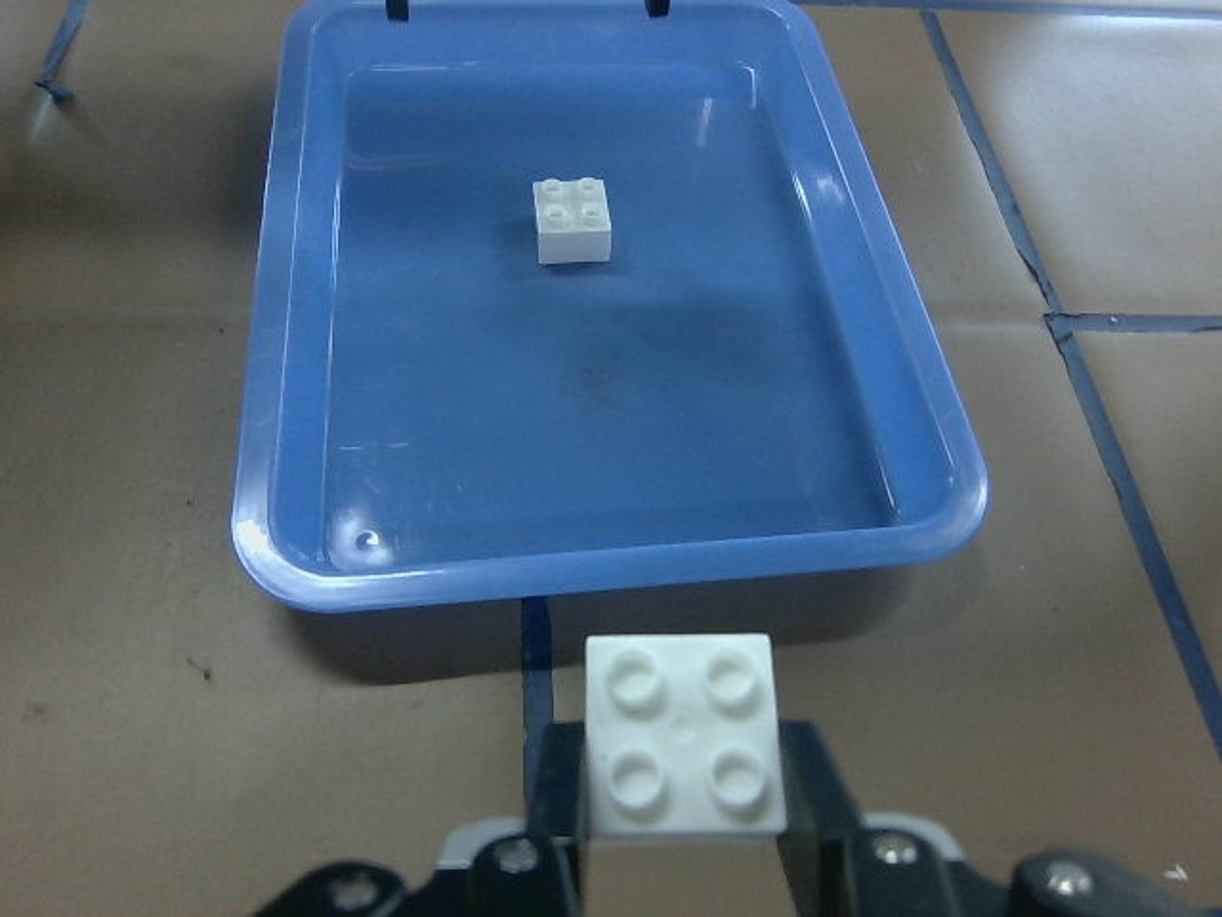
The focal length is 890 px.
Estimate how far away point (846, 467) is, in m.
0.354
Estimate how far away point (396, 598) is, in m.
0.282
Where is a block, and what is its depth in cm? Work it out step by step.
Location: (680, 707)
Endpoints: (683, 637), (687, 834)
Size in pixels = sqrt((687 - 683)^2 + (834 - 637)^2) = 197 px
Actual size ≈ 3.1 cm
Distance = focal length * actual size / size in pixels = 890 * 3.1 / 197 = 14.0 cm
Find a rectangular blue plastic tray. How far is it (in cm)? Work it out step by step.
Location: (722, 402)
Endpoints: (256, 305), (923, 305)
Size in pixels = 923 - 256 = 667 px
Actual size ≈ 26.3 cm
Distance = focal length * actual size / size in pixels = 890 * 26.3 / 667 = 35.1 cm
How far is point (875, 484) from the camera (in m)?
0.349
